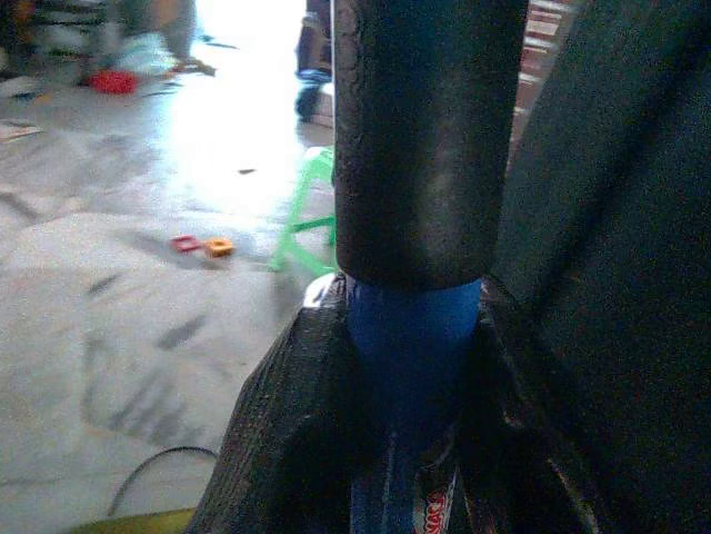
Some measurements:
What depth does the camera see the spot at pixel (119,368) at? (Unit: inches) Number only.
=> 38.7
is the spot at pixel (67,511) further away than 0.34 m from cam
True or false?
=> True.
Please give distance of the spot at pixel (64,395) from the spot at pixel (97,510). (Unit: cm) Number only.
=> 24.8
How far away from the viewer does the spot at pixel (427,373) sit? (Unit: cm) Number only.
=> 6.9
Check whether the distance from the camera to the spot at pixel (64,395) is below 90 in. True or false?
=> True.
